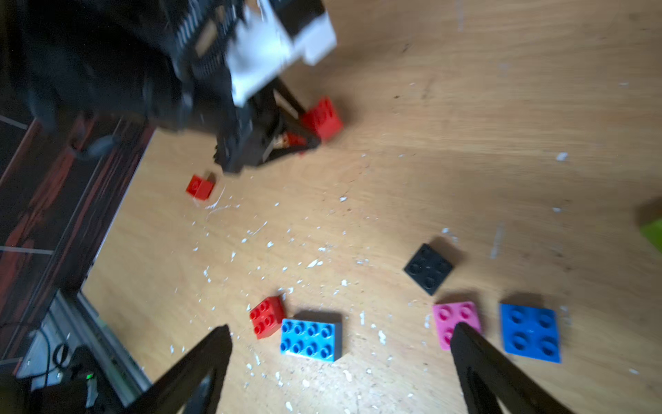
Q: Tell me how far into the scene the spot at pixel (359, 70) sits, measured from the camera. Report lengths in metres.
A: Around 0.329 metres.
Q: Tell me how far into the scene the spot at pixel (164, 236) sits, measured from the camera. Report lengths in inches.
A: Around 16.9 inches.
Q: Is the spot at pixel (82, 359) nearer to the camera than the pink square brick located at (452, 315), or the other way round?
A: The pink square brick located at (452, 315).
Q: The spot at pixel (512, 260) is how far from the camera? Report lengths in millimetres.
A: Around 196 millimetres.
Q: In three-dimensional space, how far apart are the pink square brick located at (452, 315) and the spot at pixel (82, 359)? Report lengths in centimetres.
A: Around 62.0 centimetres.
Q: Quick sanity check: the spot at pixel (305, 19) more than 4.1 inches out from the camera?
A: Yes.
